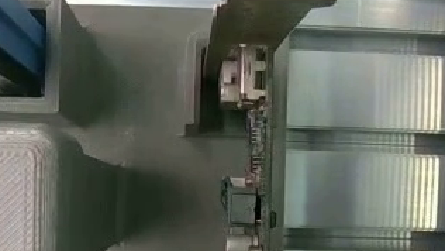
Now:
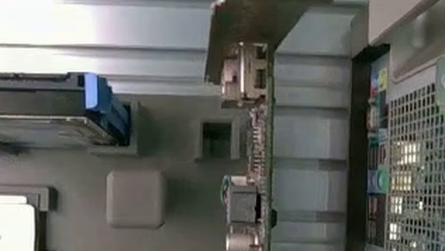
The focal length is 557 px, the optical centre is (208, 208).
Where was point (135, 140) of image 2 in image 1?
[57, 85]
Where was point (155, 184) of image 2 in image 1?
[24, 166]
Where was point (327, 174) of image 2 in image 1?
[436, 161]
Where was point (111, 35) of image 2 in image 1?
out of view
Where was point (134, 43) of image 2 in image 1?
out of view
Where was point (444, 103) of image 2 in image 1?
out of view
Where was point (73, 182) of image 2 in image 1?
out of view
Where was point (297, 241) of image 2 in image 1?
out of view
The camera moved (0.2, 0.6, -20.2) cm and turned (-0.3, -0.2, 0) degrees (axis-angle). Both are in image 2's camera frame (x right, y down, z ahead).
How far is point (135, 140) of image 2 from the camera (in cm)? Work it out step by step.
Match in image 1: (57, 85)
Lens distortion: small
Without the rotation = (57, 85) rotated by (0.3, 0.2, 0) degrees = (59, 82)
Shift in x = 59 - 135 = -76 px
Pixels from centre = 59 - 208 = -149 px
Depth = (focal length * move right - pixels from centre * move ahead) / shift = (557 * 0.2 - (-149) * (-20.2)) / (-76) = (111.4 - 3009.8) / (-76) = -2898.4 / (-76) = 38.1 cm
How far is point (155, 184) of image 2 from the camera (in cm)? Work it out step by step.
Match in image 1: (24, 166)
Lens distortion: small
Without the rotation = (24, 166) rotated by (0.3, 0.2, 0) degrees = (26, 163)
Shift in x = 26 - 155 = -129 px
Pixels from centre = 26 - 208 = -182 px
Depth = (focal length * move right - pixels from centre * move ahead) / shift = (557 * 0.2 - (-182) * (-20.2)) / (-129) = (111.4 - 3676.4) / (-129) = -3565 / (-129) = 27.6 cm
